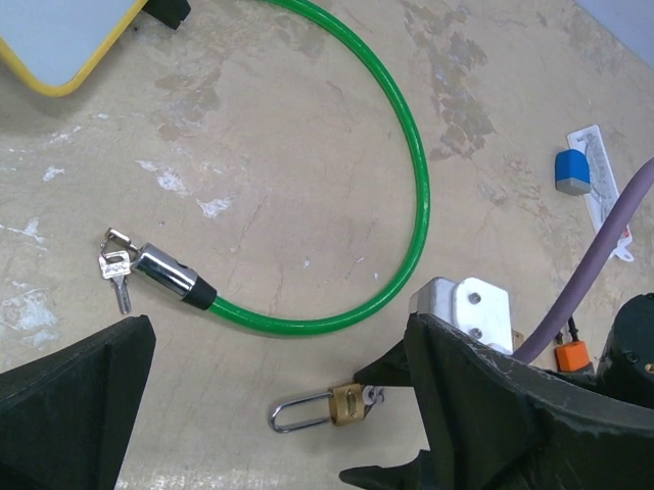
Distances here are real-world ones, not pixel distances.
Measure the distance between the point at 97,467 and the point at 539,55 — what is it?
65.3 centimetres

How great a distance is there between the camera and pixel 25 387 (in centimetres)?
8.1

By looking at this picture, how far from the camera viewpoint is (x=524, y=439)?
0.256 ft

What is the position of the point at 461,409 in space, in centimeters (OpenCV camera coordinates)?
(3.3, 4.1, 11.1)

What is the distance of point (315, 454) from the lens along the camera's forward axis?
34.2 centimetres

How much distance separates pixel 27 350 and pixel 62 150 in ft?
0.413

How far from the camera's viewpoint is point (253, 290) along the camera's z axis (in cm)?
33.1

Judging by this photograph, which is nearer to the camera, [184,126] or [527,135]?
[184,126]

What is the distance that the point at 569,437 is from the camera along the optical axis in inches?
2.59

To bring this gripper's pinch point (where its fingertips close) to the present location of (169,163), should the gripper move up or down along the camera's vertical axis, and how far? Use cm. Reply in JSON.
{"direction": "up", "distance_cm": 8.4}

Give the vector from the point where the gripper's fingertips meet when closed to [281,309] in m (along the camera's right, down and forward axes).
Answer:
(-0.020, 0.024, 0.194)

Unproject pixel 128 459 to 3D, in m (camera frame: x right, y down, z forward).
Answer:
(-0.127, 0.138, 0.271)

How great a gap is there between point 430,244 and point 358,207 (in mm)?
91

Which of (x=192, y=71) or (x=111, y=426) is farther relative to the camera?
(x=192, y=71)

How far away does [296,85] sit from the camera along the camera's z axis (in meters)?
0.374

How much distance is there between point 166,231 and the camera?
0.301m

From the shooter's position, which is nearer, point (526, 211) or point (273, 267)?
point (273, 267)

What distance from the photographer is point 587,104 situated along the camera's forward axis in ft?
2.074

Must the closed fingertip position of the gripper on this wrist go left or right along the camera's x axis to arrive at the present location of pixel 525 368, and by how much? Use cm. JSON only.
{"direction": "right", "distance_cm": 6.0}

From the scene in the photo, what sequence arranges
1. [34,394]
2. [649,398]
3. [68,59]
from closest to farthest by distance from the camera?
1. [34,394]
2. [649,398]
3. [68,59]

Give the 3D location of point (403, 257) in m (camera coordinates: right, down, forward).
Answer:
(0.070, 0.012, 0.414)

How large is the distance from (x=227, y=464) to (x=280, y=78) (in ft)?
0.996

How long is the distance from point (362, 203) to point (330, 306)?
0.098 metres

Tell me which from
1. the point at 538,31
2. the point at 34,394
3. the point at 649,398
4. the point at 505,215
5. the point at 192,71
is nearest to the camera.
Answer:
the point at 34,394

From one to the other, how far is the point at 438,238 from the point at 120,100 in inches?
12.11

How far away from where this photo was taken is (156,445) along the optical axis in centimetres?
28.1

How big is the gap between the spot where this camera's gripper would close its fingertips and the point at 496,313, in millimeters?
121
